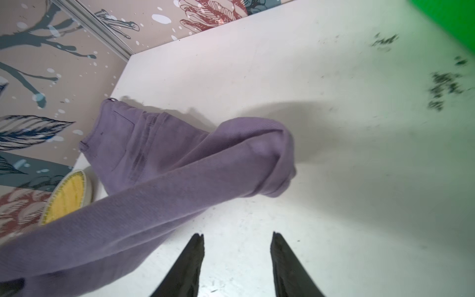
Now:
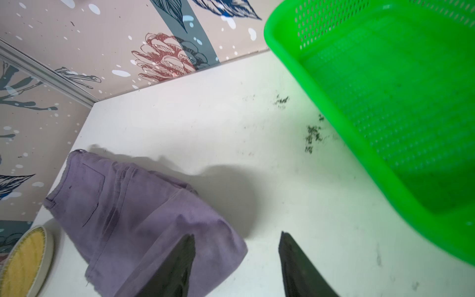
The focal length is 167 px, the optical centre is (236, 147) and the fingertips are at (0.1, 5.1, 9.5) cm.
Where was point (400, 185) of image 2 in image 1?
out of view
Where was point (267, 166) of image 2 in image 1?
[360, 125]
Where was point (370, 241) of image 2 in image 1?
out of view
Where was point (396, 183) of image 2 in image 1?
out of view
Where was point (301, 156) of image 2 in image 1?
[422, 114]
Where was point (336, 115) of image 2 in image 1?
out of view
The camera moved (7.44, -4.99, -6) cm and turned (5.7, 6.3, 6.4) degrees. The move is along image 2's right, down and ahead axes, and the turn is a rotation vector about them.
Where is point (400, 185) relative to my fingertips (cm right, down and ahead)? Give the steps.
Same point in image 1: out of view, so can't triangulate
Estimated depth ≈ 13.3 cm
Right of the camera ≈ 13.2 cm
Down from the camera ≈ 2.8 cm
Offset = (right, down, depth) − fingertips = (13.2, 2.8, 13.3) − (0.1, 5.1, 9.5) = (13.1, -2.3, 3.8) cm
Between the fingers? no
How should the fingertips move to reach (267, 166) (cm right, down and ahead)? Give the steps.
Same point in image 1: (360, 125)
Lens distortion: small
With the camera's turn undone = (360, 125) rotated by (-5.7, -6.3, -6.4) degrees = (330, 131)
Shift in x = 330 − 267 = 63 px
Pixels from centre = 330 − 236 = 94 px
Depth = (focal length × move right − pixels from centre × move ahead) / shift = (167 × 7.44 − 94 × (-6)) / 63 = (1242.48 − (-564)) / 63 = 1806.48 / 63 = 28.7 cm
Right of the camera ≈ 5.5 cm
Down from the camera ≈ 3.0 cm
Offset = (right, down, depth) − fingertips = (5.5, 3.0, 28.7) − (0.1, 5.1, 9.5) = (5.4, -2.1, 19.2) cm
Between the fingers? no
